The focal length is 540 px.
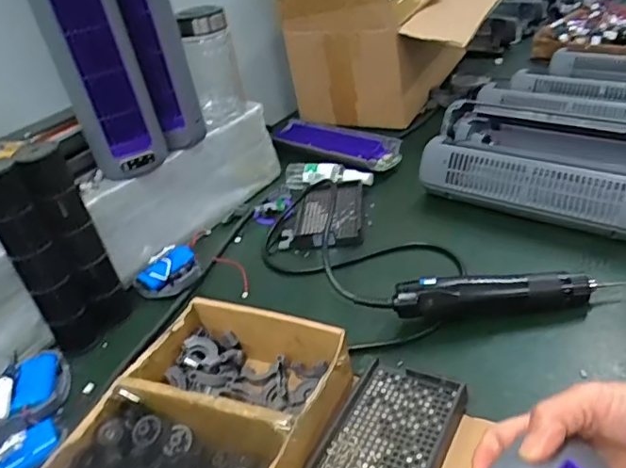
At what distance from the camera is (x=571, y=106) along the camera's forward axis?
0.80 meters

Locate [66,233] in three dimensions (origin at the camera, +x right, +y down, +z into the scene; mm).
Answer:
(-252, -2, 583)

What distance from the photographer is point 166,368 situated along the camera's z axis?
521mm

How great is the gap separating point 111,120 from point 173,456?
0.39 meters

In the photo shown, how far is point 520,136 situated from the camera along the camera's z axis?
0.77m

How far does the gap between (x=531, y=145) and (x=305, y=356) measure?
44.4 cm

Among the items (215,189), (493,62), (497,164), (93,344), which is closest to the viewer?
(93,344)

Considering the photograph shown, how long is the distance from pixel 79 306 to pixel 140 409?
0.614 ft

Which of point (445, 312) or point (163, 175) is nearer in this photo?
point (445, 312)

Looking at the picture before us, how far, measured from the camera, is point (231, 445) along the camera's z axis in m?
0.45

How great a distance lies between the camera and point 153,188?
724 mm

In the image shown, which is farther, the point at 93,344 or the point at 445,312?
the point at 93,344

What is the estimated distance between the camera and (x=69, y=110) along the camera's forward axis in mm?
659

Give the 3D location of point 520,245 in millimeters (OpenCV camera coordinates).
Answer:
(251, 13, 641)

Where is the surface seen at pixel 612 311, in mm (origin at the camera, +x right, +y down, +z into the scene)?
(302, 78, 531)

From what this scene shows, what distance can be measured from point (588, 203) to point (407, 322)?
0.27 m

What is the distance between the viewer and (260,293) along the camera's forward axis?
2.170 feet

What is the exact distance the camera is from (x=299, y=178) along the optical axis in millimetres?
828

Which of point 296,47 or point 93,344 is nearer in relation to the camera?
point 93,344

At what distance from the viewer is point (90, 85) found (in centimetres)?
61.9

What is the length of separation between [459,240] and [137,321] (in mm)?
394

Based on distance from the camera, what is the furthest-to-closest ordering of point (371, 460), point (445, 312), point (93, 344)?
point (93, 344), point (445, 312), point (371, 460)

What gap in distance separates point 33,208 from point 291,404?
0.31 m
